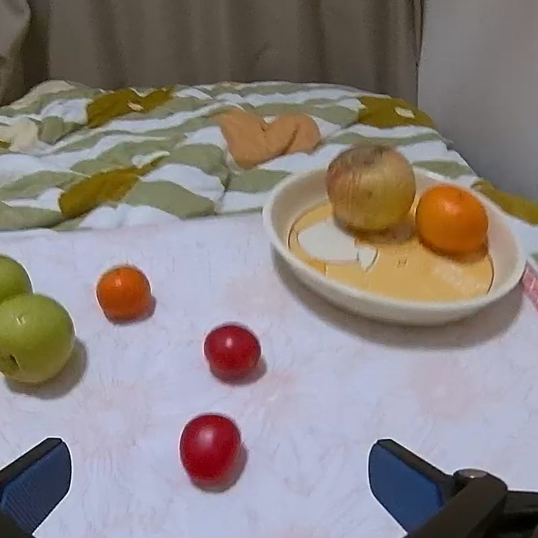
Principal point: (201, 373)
1. Compute the position of the yellowish apple relative to the camera in cm. Axis convention: x right, y down, z forward.
(11.4, -9.9, 34.3)
